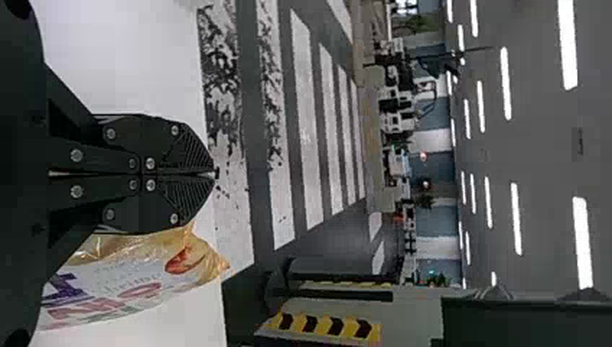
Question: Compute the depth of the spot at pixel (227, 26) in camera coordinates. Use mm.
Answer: 2044 millimeters

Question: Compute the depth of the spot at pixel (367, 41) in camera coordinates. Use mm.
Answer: 7400 millimeters

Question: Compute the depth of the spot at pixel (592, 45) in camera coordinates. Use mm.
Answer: 2888 millimeters

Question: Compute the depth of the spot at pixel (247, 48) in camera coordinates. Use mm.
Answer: 2269 millimeters

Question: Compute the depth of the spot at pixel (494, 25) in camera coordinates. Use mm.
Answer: 6036 millimeters

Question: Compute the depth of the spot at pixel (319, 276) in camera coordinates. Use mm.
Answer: 2615 millimeters

